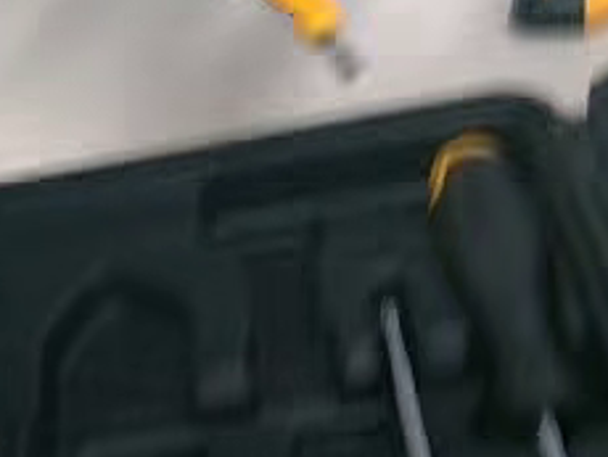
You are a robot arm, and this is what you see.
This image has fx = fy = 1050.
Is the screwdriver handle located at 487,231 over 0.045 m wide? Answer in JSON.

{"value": false}

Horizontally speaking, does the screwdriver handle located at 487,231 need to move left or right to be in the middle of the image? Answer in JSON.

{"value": "left"}

